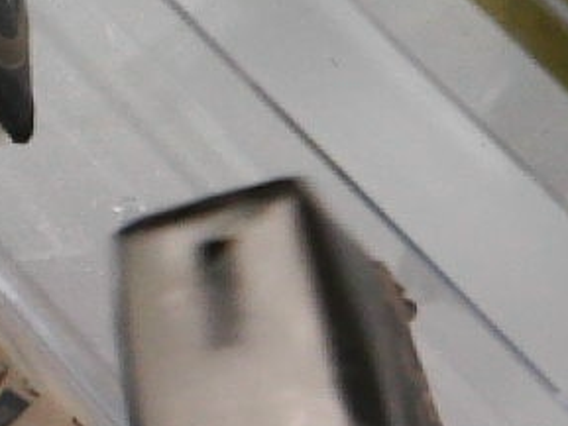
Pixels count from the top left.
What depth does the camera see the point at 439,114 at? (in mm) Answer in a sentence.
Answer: I'd estimate 276 millimetres.
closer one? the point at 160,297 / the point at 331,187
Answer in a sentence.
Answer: That would be the point at 160,297.
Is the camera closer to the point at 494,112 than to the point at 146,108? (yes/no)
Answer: Yes
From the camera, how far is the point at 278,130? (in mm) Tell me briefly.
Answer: Estimated at 271 millimetres.
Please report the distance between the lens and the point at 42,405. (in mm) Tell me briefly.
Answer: About 186 millimetres from the camera.
